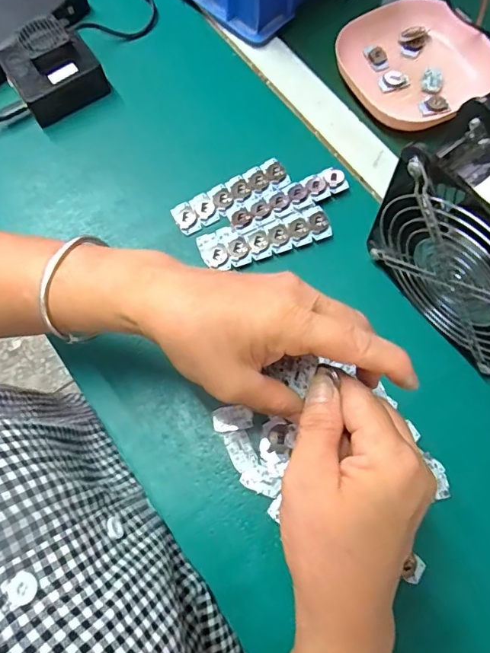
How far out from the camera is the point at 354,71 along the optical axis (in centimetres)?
46.3

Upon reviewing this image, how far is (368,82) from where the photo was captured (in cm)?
46.3

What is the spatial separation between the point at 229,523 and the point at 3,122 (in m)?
0.41

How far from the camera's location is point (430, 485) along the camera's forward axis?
0.723 ft

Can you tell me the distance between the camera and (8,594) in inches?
8.15

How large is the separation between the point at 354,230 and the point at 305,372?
0.20m

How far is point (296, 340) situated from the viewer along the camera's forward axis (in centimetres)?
23.0

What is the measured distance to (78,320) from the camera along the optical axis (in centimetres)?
27.2

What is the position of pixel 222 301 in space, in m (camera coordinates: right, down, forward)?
(-0.011, -0.013, 0.244)

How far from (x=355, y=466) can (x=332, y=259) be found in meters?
0.22

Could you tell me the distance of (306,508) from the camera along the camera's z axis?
0.707ft

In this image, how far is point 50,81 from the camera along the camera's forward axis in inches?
16.86

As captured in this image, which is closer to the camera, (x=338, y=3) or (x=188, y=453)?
(x=188, y=453)

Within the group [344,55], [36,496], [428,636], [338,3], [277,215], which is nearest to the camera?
[36,496]

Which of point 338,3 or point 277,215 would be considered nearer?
point 277,215

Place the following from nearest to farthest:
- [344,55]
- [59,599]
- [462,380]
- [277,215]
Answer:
1. [59,599]
2. [462,380]
3. [277,215]
4. [344,55]

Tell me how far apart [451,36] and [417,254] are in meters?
0.29

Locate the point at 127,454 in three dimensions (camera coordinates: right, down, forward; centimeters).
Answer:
(-8.8, 9.7, 36.1)

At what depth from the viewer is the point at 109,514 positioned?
28.4cm

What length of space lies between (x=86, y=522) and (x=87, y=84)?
38.0 centimetres

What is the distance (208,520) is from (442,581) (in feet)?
0.55

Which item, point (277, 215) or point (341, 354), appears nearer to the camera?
point (341, 354)

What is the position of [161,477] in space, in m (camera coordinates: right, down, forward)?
(-0.062, 0.113, 0.356)
